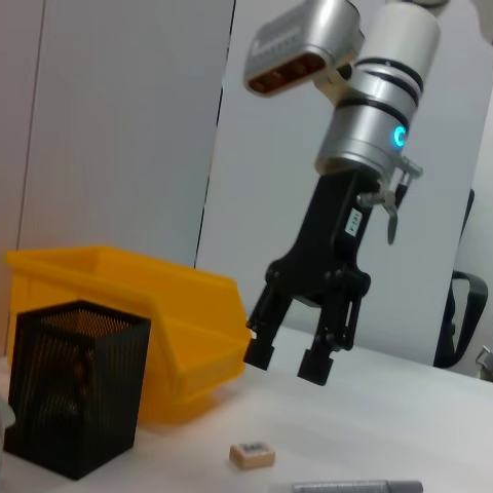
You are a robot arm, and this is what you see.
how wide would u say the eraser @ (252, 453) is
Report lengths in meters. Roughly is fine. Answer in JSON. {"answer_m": 0.02}
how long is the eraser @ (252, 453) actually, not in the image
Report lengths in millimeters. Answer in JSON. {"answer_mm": 39}
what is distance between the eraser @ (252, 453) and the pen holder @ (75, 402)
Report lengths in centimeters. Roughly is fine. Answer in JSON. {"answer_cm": 15}
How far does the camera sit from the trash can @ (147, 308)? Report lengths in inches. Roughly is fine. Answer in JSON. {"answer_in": 21}
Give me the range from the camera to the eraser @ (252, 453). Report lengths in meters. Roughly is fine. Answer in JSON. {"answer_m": 0.51}
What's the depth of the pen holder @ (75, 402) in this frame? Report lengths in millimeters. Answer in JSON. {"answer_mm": 447}
